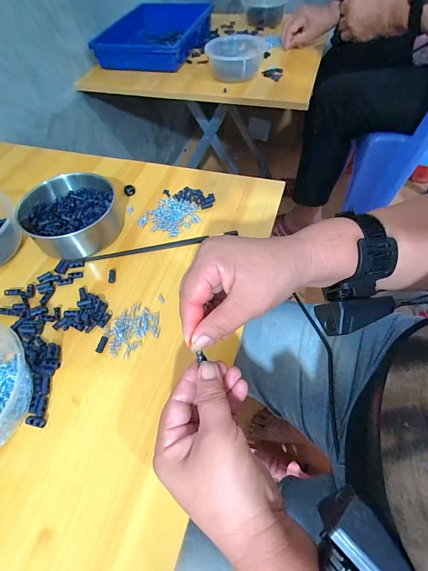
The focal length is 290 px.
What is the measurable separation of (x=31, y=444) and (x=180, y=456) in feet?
0.57

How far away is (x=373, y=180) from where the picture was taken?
690 mm

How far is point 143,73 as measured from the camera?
0.69 metres

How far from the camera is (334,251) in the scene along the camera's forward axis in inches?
9.05

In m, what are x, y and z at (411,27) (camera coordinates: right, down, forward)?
(0.359, -0.469, 0.535)

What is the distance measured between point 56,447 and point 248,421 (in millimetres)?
528

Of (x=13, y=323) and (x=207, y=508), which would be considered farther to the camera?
(x=13, y=323)

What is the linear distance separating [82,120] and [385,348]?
783 mm

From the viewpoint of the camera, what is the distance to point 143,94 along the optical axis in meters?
0.67

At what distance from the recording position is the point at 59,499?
9.97 inches

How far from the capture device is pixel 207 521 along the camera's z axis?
0.566 ft

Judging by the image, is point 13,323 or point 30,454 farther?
point 13,323

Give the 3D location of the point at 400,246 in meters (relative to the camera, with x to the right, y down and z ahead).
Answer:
(0.152, -0.032, 0.240)

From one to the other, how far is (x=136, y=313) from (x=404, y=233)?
28.2 centimetres

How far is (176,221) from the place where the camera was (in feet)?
1.42

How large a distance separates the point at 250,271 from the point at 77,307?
245mm

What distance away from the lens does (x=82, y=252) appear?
40.4cm

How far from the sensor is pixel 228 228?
426 millimetres

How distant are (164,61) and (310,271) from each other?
0.73m

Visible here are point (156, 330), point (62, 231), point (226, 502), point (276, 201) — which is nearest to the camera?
point (226, 502)

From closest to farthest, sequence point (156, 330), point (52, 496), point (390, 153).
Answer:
point (52, 496) < point (156, 330) < point (390, 153)

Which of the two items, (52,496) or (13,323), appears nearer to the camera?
(52,496)

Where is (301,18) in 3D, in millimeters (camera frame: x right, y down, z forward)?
(212, -643, 709)
